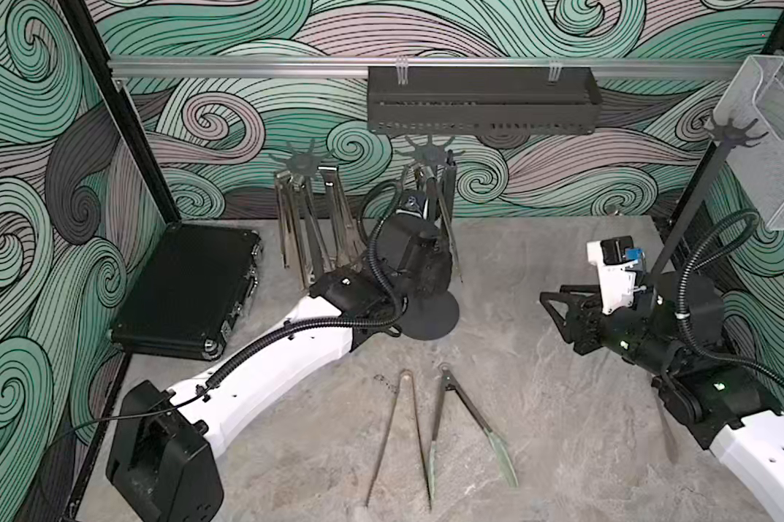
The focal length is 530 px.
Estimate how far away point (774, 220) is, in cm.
82.4
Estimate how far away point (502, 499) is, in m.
0.845
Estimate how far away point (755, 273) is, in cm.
101.9
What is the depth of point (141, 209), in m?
1.146
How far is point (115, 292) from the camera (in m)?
1.041
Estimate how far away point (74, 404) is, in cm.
91.2
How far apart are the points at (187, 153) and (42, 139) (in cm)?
32.7
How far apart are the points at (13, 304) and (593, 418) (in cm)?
93.9
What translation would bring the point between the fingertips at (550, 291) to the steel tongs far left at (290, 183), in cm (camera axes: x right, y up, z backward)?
-36.3, 15.0, 1.5
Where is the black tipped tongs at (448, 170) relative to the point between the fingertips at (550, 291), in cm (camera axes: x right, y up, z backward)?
-14.0, 17.7, -3.6
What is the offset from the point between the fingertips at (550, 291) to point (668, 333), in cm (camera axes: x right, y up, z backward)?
7.8, -3.6, 17.8
